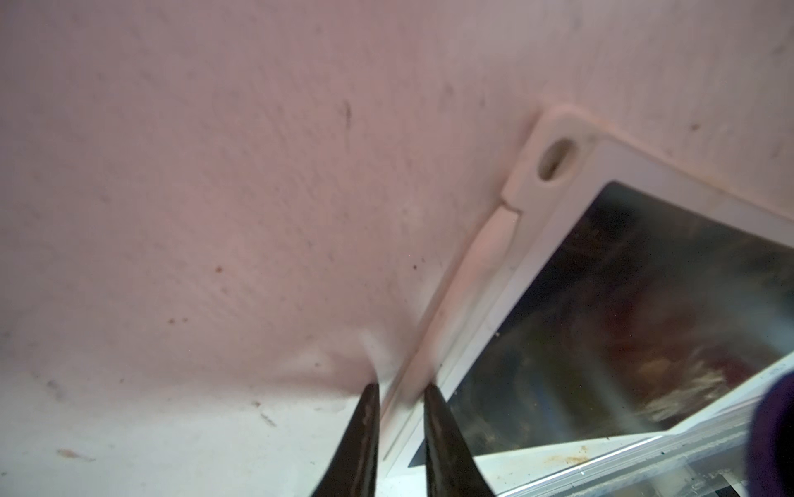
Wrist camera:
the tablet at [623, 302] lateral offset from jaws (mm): 73 to the right
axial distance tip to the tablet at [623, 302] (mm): 10
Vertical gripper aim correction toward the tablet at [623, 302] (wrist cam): up
